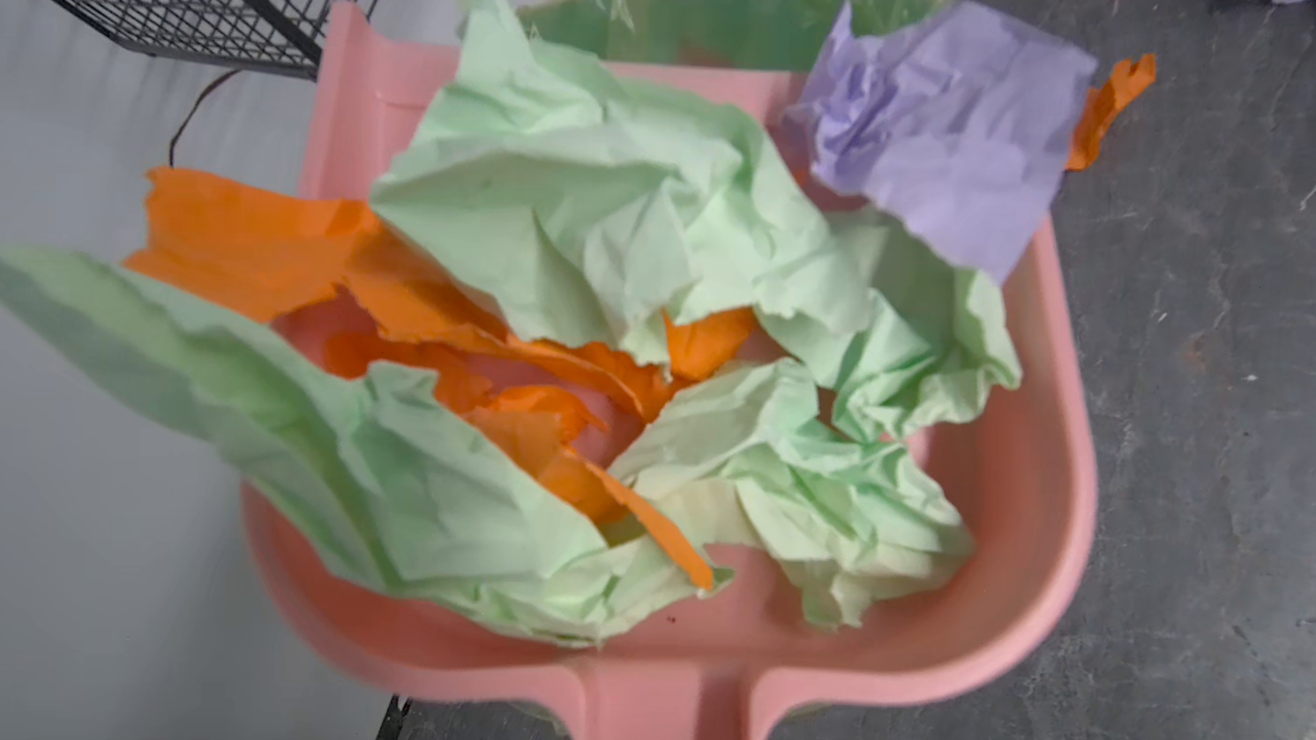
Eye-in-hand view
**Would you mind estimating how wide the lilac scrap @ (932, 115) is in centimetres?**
4.7

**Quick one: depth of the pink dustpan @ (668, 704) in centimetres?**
8.0

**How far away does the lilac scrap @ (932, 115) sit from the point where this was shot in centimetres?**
10.4

